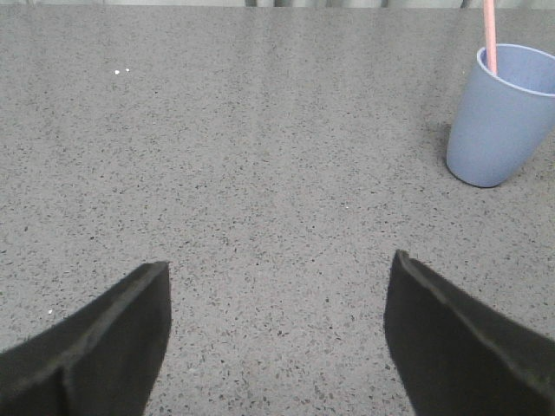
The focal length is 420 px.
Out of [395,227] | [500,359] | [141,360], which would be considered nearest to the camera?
[500,359]

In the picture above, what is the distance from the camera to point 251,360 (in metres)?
0.255

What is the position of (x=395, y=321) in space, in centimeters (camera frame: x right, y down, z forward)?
(2.9, 3.3, 10.7)

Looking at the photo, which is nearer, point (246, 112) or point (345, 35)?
point (246, 112)

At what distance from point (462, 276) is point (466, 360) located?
0.258 m

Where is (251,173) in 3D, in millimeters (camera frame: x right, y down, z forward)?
(-23, -13, 373)

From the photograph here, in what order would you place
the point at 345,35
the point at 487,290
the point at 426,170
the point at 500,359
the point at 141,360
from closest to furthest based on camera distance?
the point at 500,359 < the point at 141,360 < the point at 487,290 < the point at 426,170 < the point at 345,35

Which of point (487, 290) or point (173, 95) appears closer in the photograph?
point (487, 290)

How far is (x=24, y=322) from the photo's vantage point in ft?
0.856

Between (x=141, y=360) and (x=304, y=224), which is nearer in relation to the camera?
(x=141, y=360)

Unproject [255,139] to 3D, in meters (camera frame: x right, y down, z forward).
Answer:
(-0.022, -0.048, 0.408)

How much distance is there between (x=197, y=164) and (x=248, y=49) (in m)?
0.223

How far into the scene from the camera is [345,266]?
0.310m

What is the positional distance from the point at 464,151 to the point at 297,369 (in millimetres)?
234

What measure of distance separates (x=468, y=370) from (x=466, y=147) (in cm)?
32.1

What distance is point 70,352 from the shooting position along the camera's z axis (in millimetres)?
69

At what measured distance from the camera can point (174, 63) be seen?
495 mm

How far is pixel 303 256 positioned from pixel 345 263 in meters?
0.031

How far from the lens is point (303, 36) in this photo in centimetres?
57.2

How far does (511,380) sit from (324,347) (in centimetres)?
21.1

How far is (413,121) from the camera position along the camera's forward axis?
0.451 m

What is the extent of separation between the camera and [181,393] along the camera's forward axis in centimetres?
23.9

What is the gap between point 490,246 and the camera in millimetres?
336
